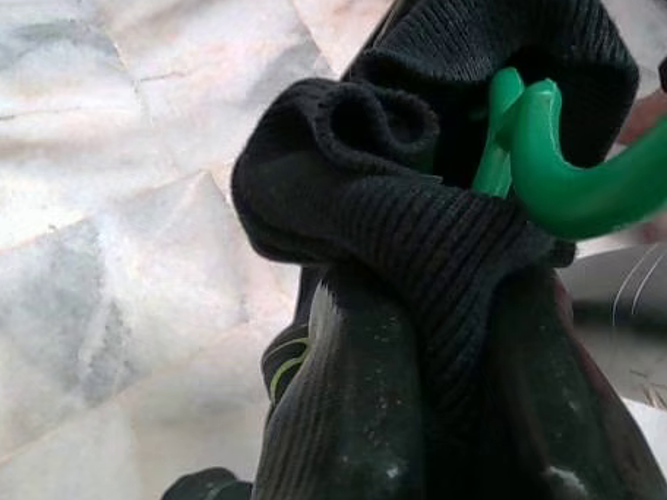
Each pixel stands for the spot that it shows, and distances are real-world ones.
Find the distance between pixel (470, 256) and pixel (129, 168). Round it.
90 cm.
Now find how far pixel (10, 174) is from pixel (147, 354). Round it.
32 cm.
checking depth order, pixel (10, 174) or pixel (496, 309) nearer the camera?
Pixel (496, 309).
How far back from the lens is pixel (147, 354)? Round it.
80 cm.
Quick one: depth of pixel (129, 168)? Round it.
89 cm.
What distance is there between pixel (362, 155) and pixel (37, 383)? Round it.
80 cm.
If I'm looking through this camera, how far away is pixel (470, 256)? Round it.
7 cm.
Checking: how far is pixel (362, 155) from my camera right now? Round it.
8 cm.
